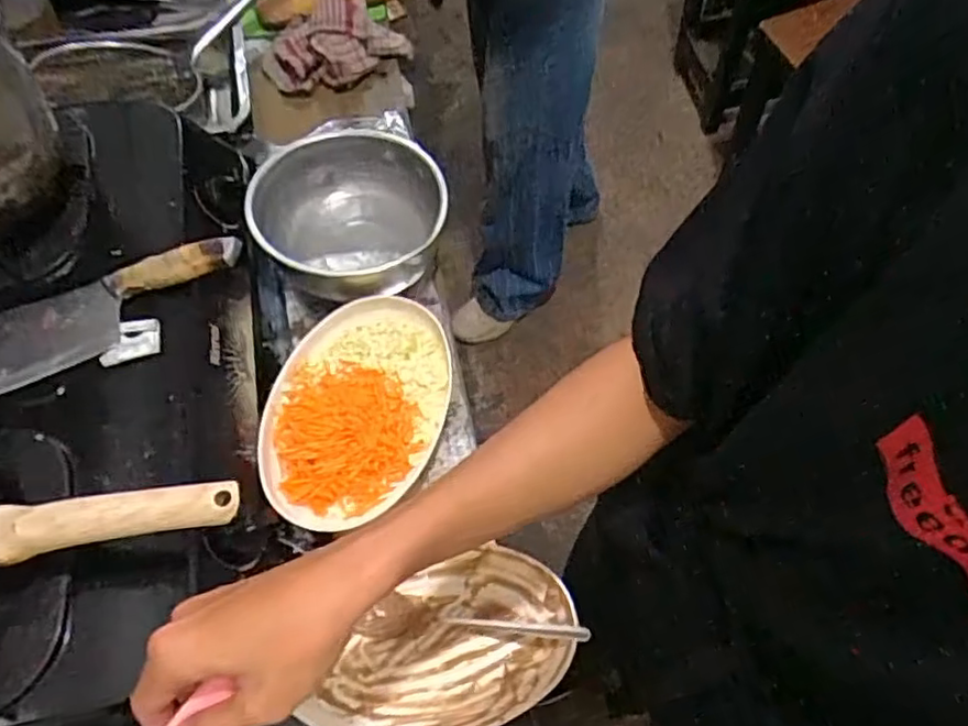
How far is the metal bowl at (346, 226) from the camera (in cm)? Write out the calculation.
Edge pixels: (243, 210), (448, 210)
True size ~ 21.5 cm
Size in pixels = 448 - 243 = 205 px
Focal length ~ 710 px
Depth = focal length * true size / size in pixels = 710 * 21.5 / 205 = 74.5 cm
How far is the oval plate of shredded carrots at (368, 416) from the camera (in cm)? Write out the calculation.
Edge pixels: (355, 301), (355, 528)
True size ~ 21.4 cm
Size in pixels = 528 - 301 = 227 px
Depth = focal length * true size / size in pixels = 710 * 21.4 / 227 = 66.9 cm
